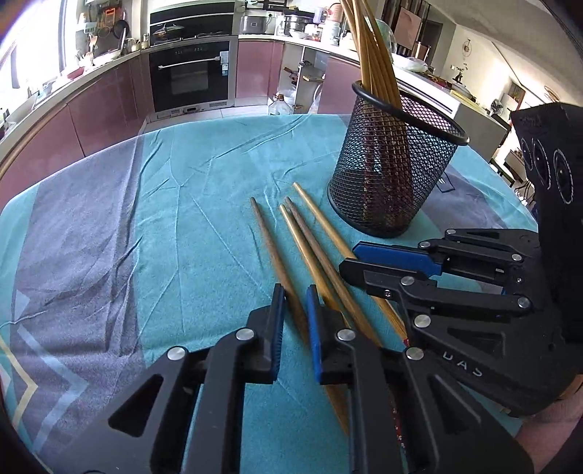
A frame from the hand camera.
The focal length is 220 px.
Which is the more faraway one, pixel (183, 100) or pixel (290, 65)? pixel (183, 100)
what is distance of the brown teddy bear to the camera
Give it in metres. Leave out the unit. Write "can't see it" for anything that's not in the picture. can't see it
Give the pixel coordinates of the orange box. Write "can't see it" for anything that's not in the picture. can't see it
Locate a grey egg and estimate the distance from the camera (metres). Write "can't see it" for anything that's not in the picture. can't see it
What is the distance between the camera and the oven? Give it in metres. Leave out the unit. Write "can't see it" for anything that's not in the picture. 1.60
